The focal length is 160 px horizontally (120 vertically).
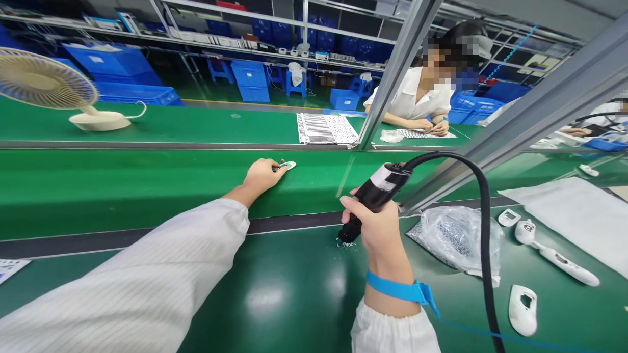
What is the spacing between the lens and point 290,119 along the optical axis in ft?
3.916

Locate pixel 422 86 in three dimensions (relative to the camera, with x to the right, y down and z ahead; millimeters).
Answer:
(551, -607, 728)

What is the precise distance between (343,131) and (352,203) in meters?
0.553

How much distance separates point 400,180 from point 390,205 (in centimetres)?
7.0

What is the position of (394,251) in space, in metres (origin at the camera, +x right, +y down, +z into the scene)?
(0.103, 0.126, 0.190)

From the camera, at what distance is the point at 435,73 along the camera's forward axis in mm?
673

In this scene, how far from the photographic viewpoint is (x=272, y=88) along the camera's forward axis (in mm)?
3052

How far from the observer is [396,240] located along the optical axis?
0.196 meters

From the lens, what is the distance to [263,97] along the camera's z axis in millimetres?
2541

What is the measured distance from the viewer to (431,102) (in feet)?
2.626

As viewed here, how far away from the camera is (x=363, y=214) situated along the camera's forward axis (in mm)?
203

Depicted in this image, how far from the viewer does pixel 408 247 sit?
12.73 inches

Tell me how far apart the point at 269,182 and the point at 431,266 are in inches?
16.94

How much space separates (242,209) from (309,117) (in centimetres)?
66.3

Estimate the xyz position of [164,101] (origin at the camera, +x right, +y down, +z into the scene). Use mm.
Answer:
(-1365, -919, 1693)

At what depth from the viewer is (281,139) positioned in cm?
131.7
